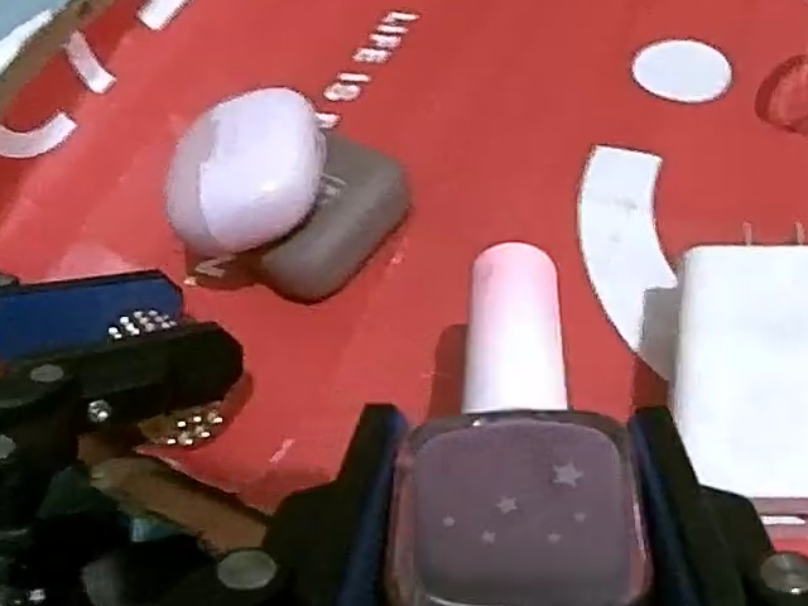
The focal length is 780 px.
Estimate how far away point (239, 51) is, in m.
0.28
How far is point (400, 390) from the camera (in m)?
0.19
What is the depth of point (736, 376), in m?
0.14
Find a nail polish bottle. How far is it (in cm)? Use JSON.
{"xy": [518, 522], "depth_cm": 9.5}
